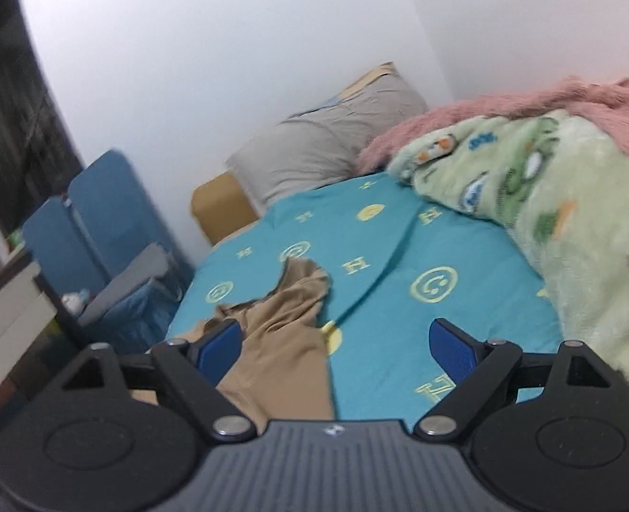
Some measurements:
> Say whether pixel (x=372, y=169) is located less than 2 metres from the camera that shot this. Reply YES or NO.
YES.
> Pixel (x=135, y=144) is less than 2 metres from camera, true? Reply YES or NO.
YES.
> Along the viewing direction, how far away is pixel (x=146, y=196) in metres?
1.36 metres.
